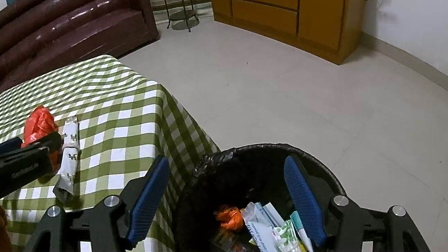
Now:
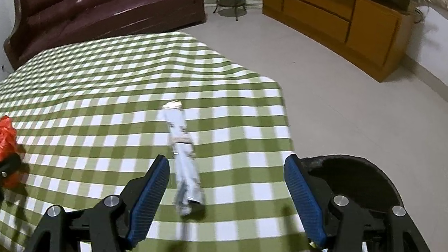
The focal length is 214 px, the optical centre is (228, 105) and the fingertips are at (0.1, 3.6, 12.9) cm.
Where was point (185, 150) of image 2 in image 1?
[69, 152]
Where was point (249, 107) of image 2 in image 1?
[126, 110]
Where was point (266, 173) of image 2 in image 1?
[123, 165]
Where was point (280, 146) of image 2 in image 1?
[141, 141]
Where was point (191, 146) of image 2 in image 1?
[76, 150]
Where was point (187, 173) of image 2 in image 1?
[63, 169]
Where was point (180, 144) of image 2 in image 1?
[66, 148]
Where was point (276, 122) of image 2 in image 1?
[145, 120]
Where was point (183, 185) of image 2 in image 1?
[59, 178]
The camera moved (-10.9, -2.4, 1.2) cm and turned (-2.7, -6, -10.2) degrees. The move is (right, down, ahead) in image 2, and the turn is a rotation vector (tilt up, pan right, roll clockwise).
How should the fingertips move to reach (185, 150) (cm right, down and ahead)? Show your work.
In image 1: (69, 152)
Lens distortion: too large to triangulate
Depth ≈ 16.8 cm
Right of the camera = (x − centre x) × depth / focal length = (185 − 228) × 16.8 / 214 = -3.4 cm
Down from the camera = (y − centre y) × depth / focal length = (150 − 105) × 16.8 / 214 = 3.5 cm
From the fingertips = (right, down, depth) − fingertips = (-3.4, 3.5, 16.8) − (0.1, 3.6, 12.9) = (-3.5, -0.1, 3.9) cm
Is that point where the fingertips would close? no
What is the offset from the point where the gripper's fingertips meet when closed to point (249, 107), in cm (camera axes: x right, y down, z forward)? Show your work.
In image 1: (126, 110)
Lens distortion: too large to triangulate
Depth ≈ 21.4 cm
Right of the camera = (x − centre x) × depth / focal length = (249 − 228) × 21.4 / 214 = 2.1 cm
Down from the camera = (y − centre y) × depth / focal length = (107 − 105) × 21.4 / 214 = 0.2 cm
From the fingertips = (right, down, depth) − fingertips = (2.1, 0.2, 21.4) − (0.1, 3.6, 12.9) = (2.0, -3.4, 8.5) cm
Is that point where the fingertips would close? no
